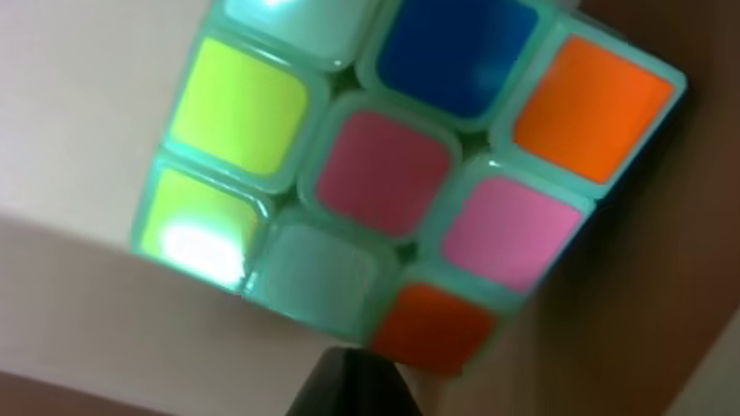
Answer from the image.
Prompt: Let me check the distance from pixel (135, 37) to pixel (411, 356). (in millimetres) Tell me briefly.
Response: I get 93mm.

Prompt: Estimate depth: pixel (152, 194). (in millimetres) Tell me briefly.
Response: 79mm.

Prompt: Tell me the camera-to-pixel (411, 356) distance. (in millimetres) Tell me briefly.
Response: It's about 90mm away.

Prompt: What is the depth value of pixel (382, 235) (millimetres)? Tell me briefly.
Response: About 80mm from the camera.

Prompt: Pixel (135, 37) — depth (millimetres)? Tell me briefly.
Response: Estimated at 124mm.

